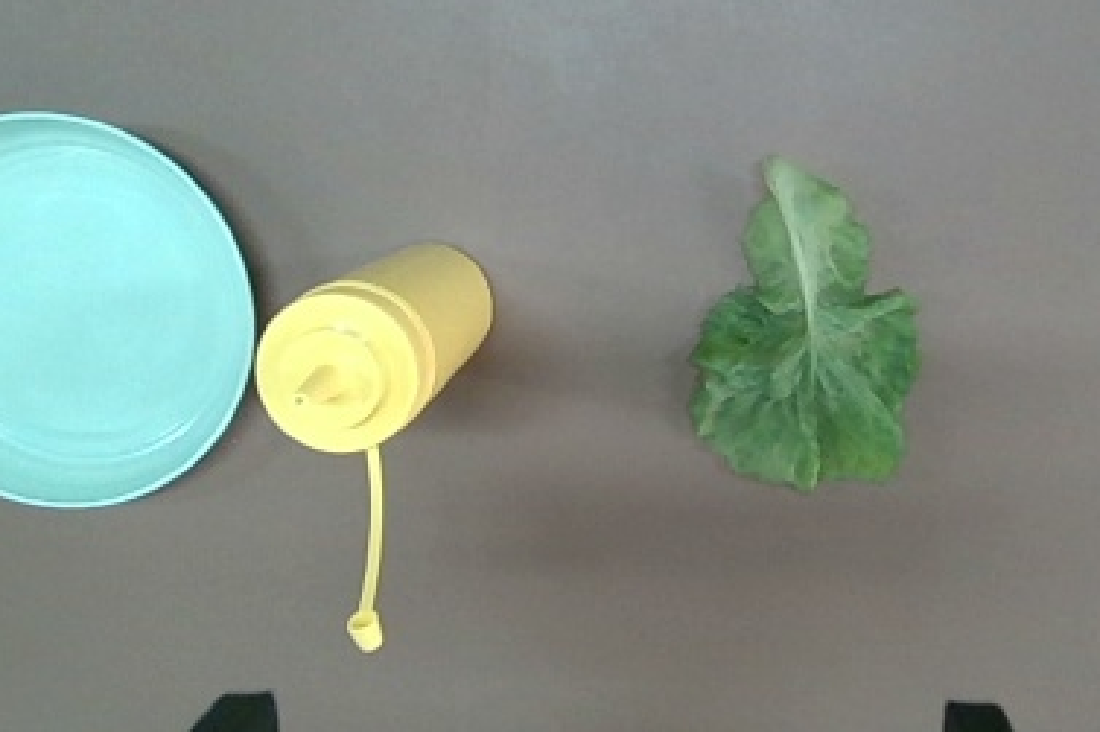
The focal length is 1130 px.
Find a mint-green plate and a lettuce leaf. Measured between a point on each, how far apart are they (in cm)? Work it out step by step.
Mint-green plate: at (51, 307), depth ≈ 57.0 cm
Lettuce leaf: at (803, 348), depth ≈ 56.6 cm
Gap in the image plane ≈ 38.2 cm
Depth gap = 57.0 - 56.6 = 0.4 cm
Distance = √(gap in the image plane² + depth gap²) = √(38.2² + 0.4²) = 38.2 cm
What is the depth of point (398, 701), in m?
0.62
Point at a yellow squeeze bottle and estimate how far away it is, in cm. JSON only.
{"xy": [369, 351], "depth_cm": 41.2}
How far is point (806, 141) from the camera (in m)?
0.57
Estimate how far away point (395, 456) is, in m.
0.59
